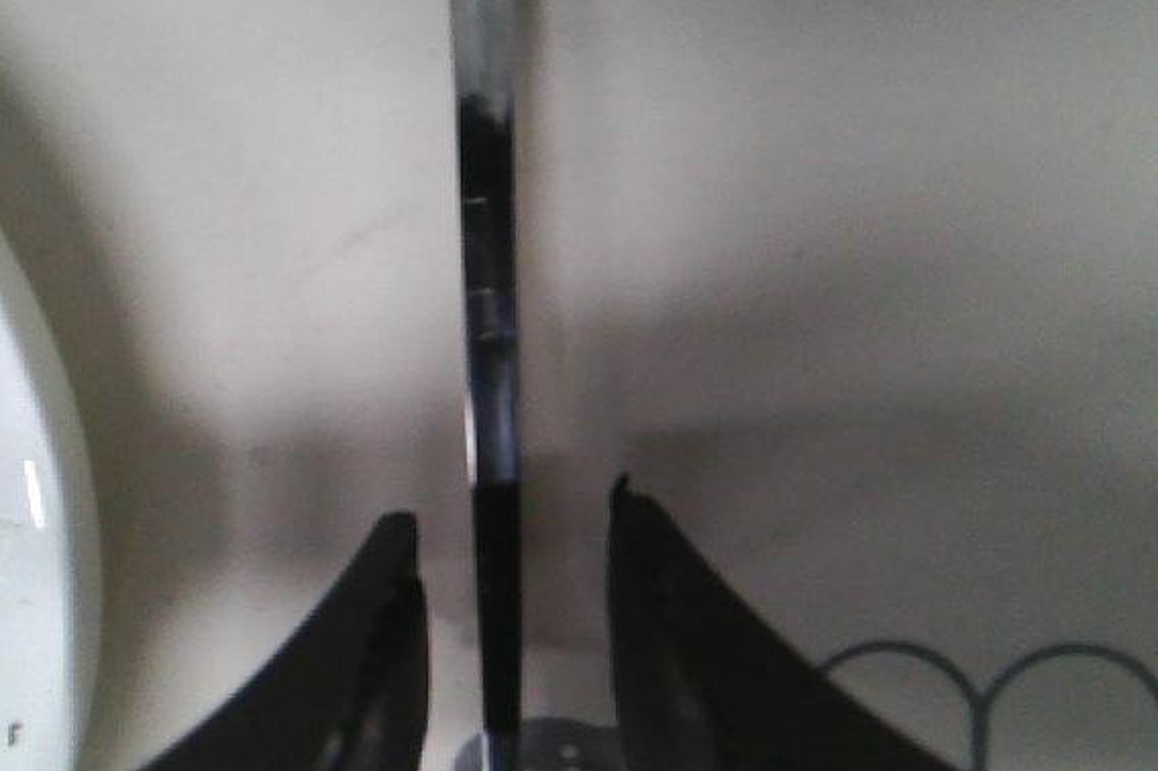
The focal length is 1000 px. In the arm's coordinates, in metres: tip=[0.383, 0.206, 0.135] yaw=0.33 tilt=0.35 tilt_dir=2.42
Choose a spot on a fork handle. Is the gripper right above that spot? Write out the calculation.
Fork handle: pixel (490, 331)
Spot straight below the gripper: (543, 543)
Gap right in the image ≈ -0.005 m
Gap up in the image ≈ 0.028 m
Image right, in the arm's axes = (cos(yaw), sin(yaw)) = (cos(0.33), sin(0.33)) = (0.946, 0.324)
Image up, in the arm's axes = (-sin(yaw), cos(yaw)) = (-0.324, 0.946)
Move = gap right * image right + gap up * image up = -0.005 * (0.946, 0.324) + 0.028 * (-0.324, 0.946) = (-0.014, 0.025) m
Goal = tip + move = (0.383, 0.206) + (-0.014, 0.025) = (0.369, 0.231) m
Length of the move = sqrt((-0.014)^2 + 0.025^2) = 0.029 m
Lined up (within 0.02 m)? 0.029 >= 0.02, so no
